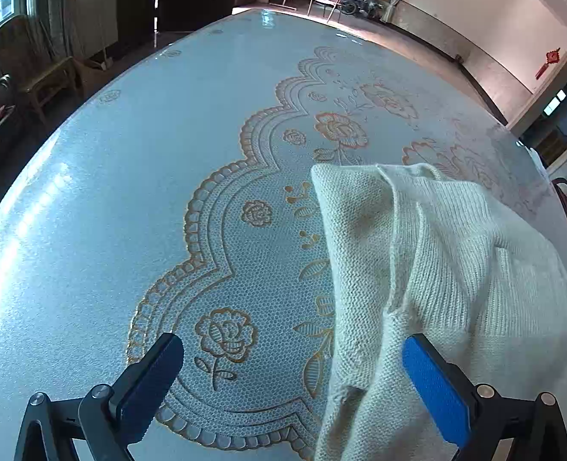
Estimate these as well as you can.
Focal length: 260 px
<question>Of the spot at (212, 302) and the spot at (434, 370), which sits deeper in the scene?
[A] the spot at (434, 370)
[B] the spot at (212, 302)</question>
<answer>B</answer>
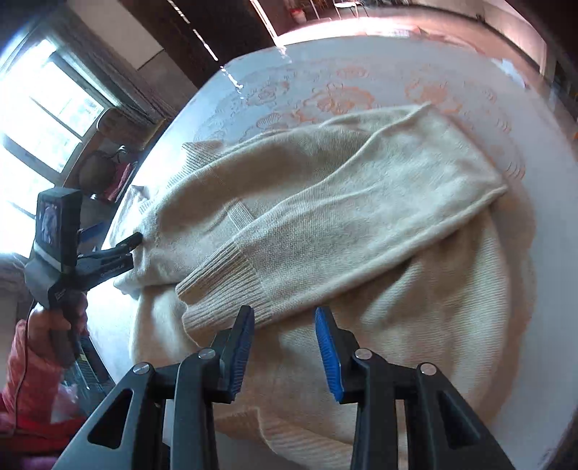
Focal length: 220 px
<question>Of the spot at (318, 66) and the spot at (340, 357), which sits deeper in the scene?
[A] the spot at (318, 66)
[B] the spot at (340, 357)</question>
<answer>A</answer>
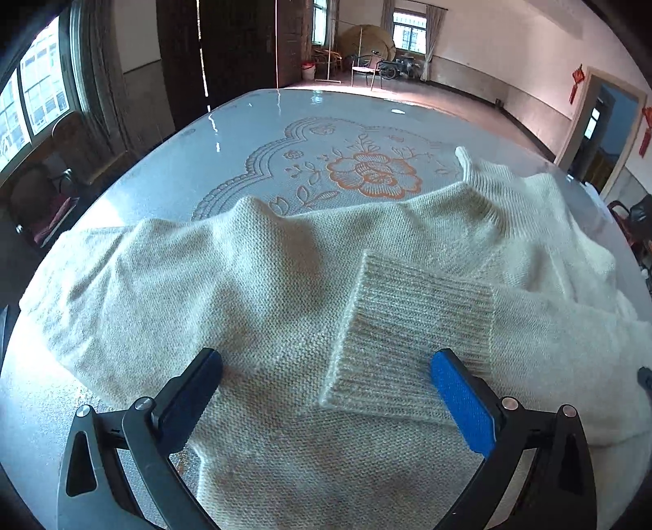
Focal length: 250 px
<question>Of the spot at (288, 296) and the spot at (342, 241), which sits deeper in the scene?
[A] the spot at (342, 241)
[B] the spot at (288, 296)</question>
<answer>A</answer>
